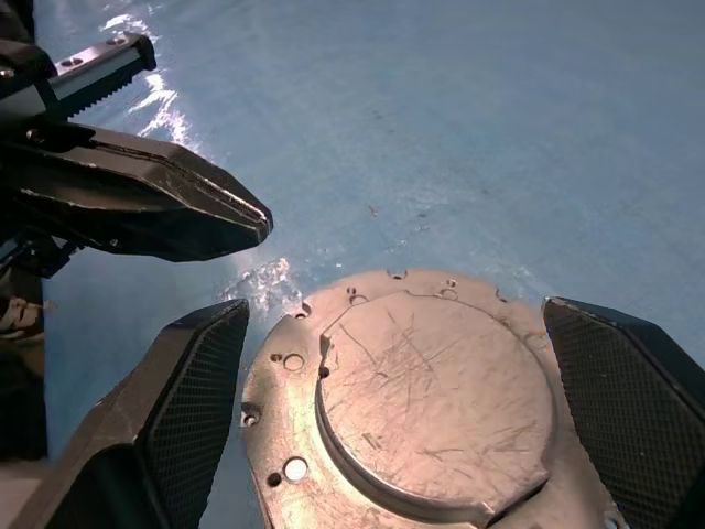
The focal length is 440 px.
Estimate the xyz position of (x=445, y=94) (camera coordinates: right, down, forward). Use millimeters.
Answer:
(67, -116, 294)

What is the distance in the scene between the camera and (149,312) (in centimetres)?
20.7

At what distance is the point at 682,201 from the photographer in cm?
20.7

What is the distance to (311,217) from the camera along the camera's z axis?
23.3 cm

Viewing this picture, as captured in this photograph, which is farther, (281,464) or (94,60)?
(94,60)

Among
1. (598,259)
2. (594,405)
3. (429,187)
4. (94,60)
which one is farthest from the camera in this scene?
(429,187)

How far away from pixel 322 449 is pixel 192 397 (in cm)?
3.2

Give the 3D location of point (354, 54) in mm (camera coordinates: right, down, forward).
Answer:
(6, -171, 351)

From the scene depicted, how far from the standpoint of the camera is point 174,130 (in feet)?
1.031

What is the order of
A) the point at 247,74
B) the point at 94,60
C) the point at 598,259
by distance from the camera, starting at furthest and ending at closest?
the point at 247,74 > the point at 598,259 > the point at 94,60

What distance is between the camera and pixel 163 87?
362 mm

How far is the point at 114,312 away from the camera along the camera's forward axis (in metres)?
0.210

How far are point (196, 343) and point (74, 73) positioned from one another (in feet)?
0.355

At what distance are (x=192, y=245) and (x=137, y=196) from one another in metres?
0.018

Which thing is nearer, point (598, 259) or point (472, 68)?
point (598, 259)

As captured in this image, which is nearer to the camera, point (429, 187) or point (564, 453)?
point (564, 453)

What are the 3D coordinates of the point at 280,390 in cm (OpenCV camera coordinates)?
(-1.6, 3.0, 10.2)

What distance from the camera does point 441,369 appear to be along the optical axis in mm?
98

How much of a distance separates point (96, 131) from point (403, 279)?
3.66 inches

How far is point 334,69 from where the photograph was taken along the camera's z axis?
0.340m

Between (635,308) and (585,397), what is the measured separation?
0.117m

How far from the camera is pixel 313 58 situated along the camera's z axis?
35.6cm
